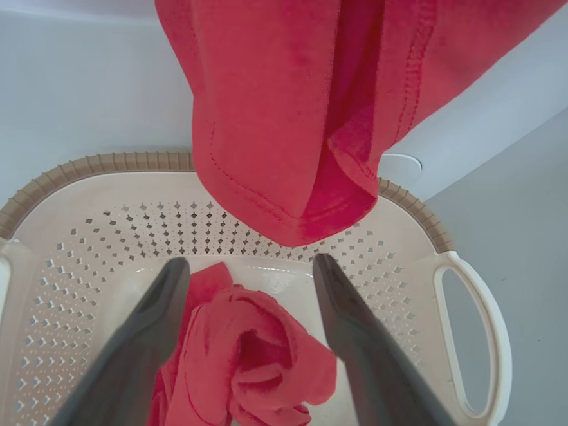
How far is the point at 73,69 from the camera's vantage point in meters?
0.164

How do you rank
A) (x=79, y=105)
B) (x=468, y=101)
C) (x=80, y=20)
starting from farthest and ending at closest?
(x=468, y=101)
(x=79, y=105)
(x=80, y=20)

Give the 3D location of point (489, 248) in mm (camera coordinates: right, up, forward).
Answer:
(313, -54, 487)

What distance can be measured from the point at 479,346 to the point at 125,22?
1.625 feet

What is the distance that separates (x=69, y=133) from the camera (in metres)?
0.207

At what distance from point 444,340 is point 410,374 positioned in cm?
15.6

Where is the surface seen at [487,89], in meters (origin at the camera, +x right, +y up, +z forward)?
(0.152, 0.092, 0.244)

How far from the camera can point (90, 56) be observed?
159 millimetres

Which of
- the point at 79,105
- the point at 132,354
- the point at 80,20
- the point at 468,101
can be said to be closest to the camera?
the point at 132,354

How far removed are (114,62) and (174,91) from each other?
0.118 ft

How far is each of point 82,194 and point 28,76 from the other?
6.9 cm

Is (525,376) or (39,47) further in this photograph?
(525,376)

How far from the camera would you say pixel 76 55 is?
15.7 centimetres

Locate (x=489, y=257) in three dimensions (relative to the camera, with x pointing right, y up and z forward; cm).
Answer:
(30.9, -6.8, 48.0)

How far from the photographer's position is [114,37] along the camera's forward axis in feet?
0.500

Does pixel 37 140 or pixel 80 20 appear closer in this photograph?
pixel 80 20

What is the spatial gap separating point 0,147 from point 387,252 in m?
0.290

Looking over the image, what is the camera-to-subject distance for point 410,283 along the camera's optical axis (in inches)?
8.71

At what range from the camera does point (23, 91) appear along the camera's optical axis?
6.66 inches

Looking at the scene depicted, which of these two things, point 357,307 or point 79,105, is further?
point 79,105

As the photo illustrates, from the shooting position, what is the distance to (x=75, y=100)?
7.21 inches

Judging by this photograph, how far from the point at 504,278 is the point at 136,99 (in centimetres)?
53.6

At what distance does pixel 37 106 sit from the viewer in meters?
0.181
